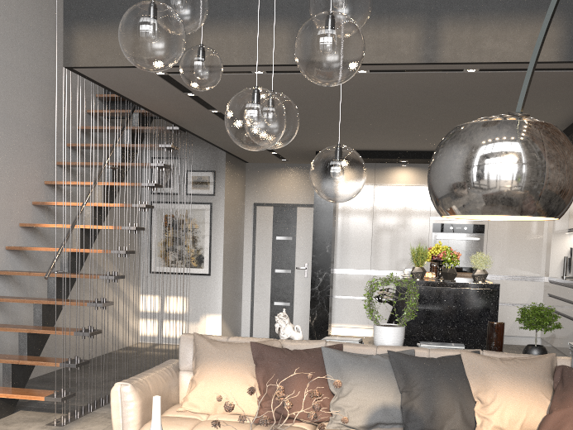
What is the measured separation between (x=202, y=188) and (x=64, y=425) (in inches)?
199

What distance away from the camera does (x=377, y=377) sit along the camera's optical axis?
13.6ft

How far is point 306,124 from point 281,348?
11.6 feet

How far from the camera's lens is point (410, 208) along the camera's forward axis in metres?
9.61

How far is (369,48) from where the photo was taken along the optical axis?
5.03 meters

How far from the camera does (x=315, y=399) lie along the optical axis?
2710 mm

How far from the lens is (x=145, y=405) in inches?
159

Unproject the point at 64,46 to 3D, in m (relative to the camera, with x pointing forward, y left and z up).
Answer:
(5.41, 1.60, 1.19)

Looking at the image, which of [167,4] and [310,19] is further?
[167,4]

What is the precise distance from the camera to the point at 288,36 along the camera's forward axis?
5130 mm

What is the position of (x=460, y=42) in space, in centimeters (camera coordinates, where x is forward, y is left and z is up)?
(493, -113, 110)

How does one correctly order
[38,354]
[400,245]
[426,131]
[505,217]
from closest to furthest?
[505,217] < [38,354] < [426,131] < [400,245]

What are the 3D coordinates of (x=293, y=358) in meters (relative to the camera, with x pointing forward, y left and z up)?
(4.29, -0.04, -0.86)

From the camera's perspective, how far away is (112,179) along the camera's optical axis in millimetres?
7614

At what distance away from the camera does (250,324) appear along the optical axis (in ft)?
36.1

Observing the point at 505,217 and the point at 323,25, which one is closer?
the point at 505,217

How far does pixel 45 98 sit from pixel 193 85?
485 centimetres

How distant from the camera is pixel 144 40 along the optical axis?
2561 mm

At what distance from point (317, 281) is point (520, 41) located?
5093 millimetres

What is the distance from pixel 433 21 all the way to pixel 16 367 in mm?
4063

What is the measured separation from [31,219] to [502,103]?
4523 mm

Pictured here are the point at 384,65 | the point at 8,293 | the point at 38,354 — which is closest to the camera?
the point at 384,65
